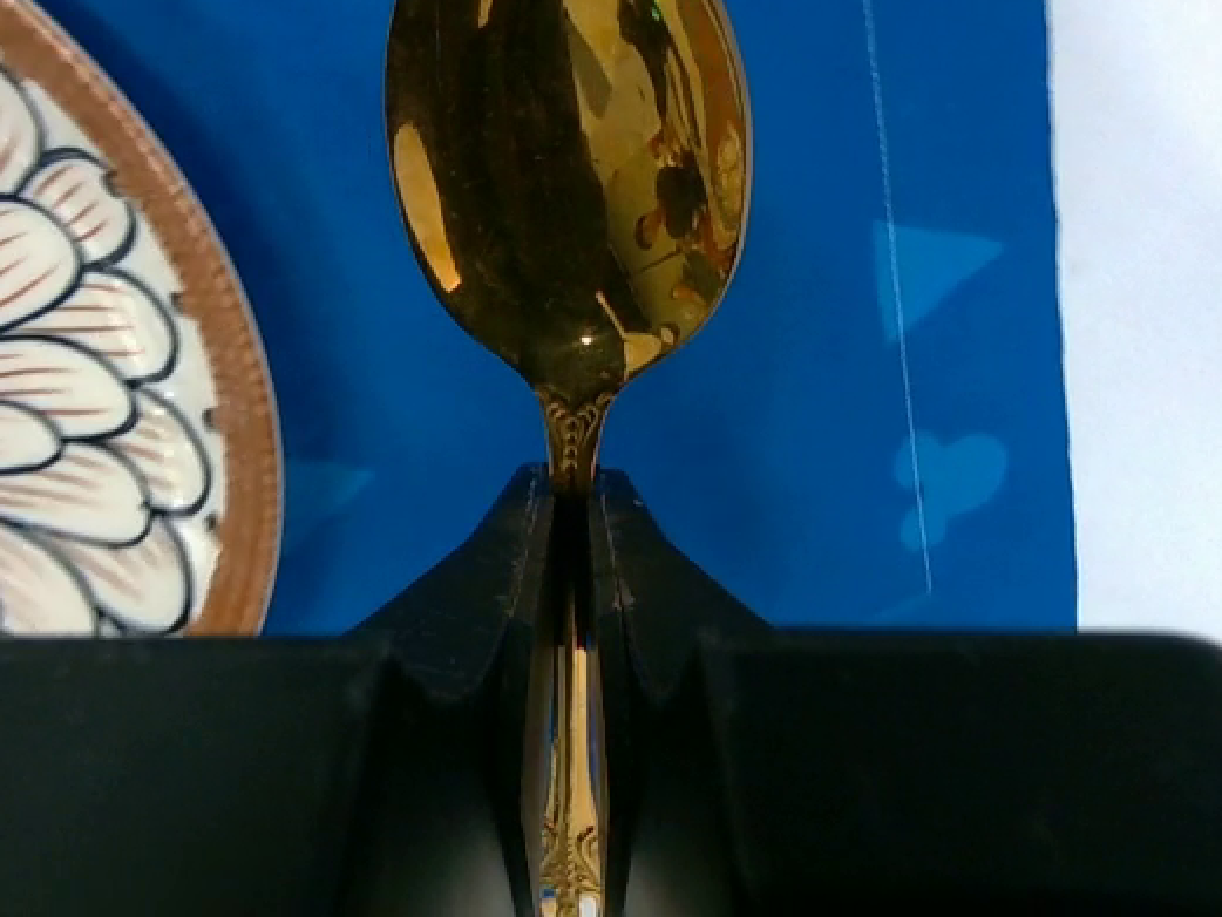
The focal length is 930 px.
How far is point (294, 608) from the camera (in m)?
0.20
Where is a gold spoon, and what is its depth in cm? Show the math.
Pixel: (568, 106)
Opposite edges: (400, 194), (749, 135)
Span in the image = √((749 - 400)² + (194 - 135)²) = 354 px
Real span ≈ 4.3 cm
Depth = focal length · real span / span in the image = 930 · 4.3 / 354 = 11.3 cm
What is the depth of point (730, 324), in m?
0.20
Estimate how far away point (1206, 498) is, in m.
0.27
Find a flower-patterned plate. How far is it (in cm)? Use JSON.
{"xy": [52, 449], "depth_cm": 17.0}
